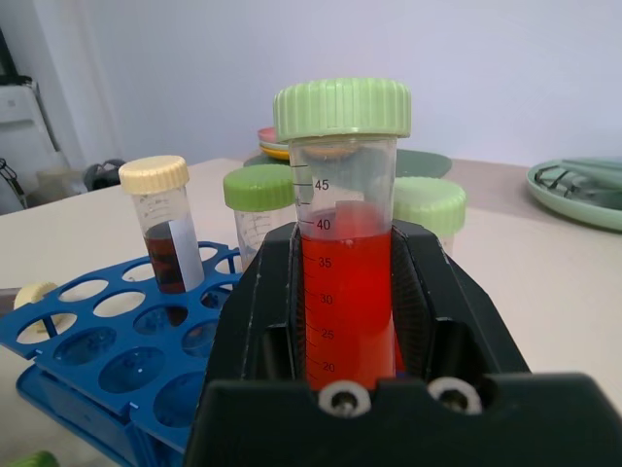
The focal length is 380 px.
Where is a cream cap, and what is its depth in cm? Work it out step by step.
Location: (156, 174)
Opposite edges: (120, 182), (187, 167)
Span in pixels = sqrt((187 - 120)**2 + (182 - 167)**2) = 69 px
Physical span ~ 3.3 cm
Depth = focal length * physical span / span in pixels = 380 * 3.3 / 69 = 18.2 cm
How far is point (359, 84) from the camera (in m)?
0.077
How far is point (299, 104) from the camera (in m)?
0.080
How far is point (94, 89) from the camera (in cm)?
110.5
